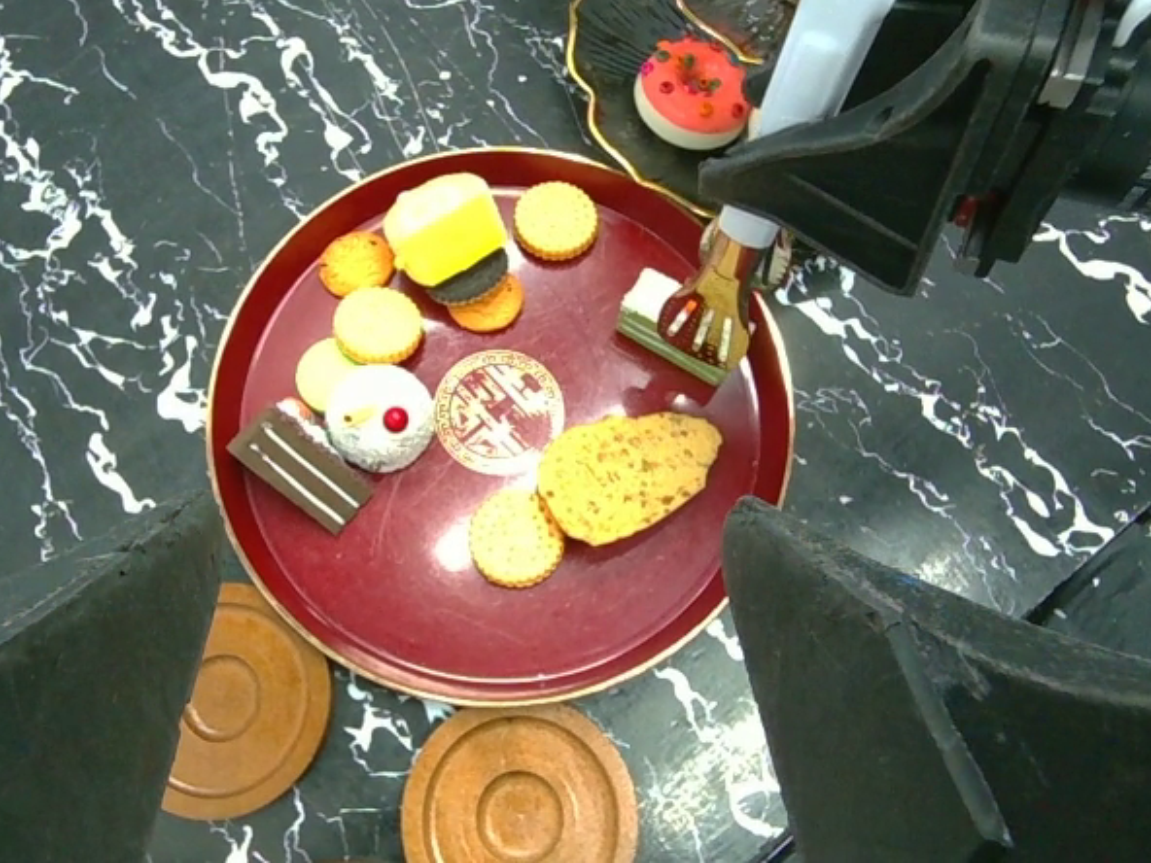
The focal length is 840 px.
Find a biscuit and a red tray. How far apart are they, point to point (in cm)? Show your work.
Biscuit: pixel (518, 543), depth ≈ 42.0 cm
Red tray: pixel (380, 589), depth ≈ 42.7 cm
Difference in the image plane ≈ 7.4 cm
Depth difference = 42.7 - 42.0 = 0.7 cm
Straight-line distance = √(difference in the image plane² + depth difference²) = √(7.4² + 0.7²) = 7.4 cm
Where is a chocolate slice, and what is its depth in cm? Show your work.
Position in the image: (277, 449)
Edge pixels: (249, 425), (357, 515)
Apparent size = √((357 - 249)² + (515 - 425)²) = 141 px
Physical size ≈ 7.2 cm
Distance = focal length · physical size / apparent size = 840 · 7.2 / 141 = 42.9 cm
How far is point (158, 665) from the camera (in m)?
0.12
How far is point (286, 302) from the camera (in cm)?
47.7
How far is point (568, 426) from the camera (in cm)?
45.0
